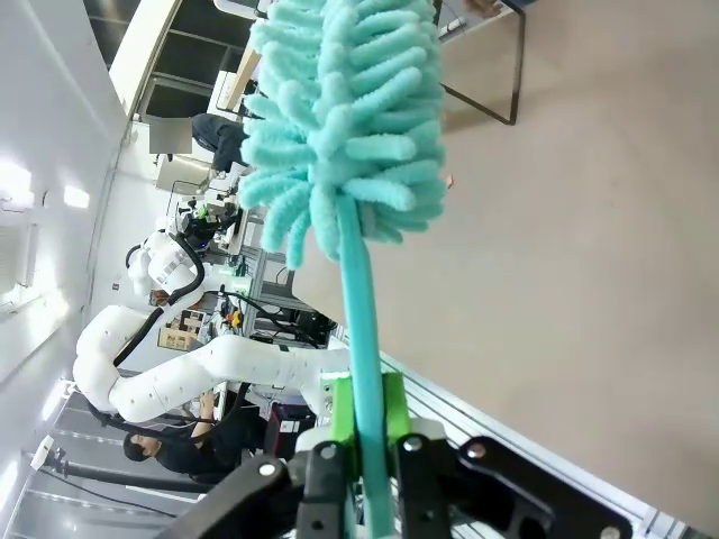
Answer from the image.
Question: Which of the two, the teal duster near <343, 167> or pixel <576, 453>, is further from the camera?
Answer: Looks like pixel <576, 453>.

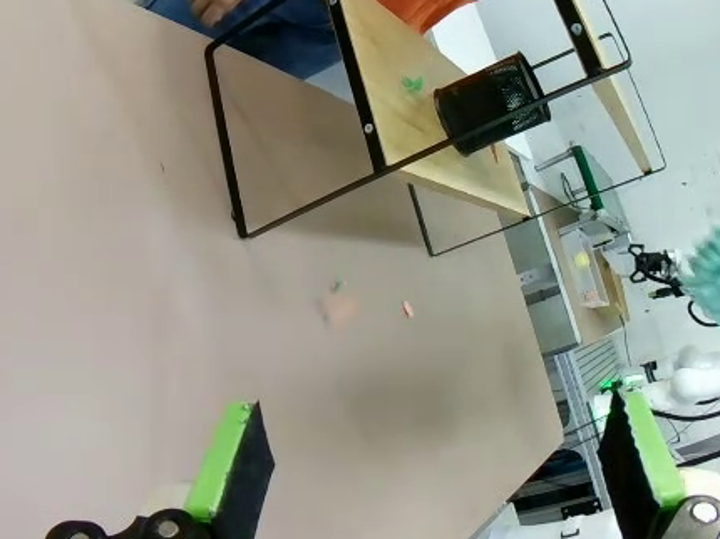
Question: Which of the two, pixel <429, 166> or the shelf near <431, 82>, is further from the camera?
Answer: Looks like the shelf near <431, 82>.

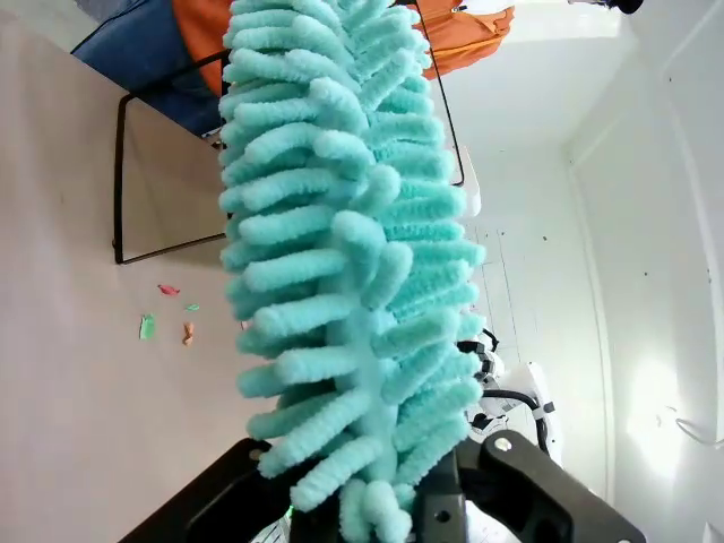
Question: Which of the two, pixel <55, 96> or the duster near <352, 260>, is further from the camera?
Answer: Looks like pixel <55, 96>.

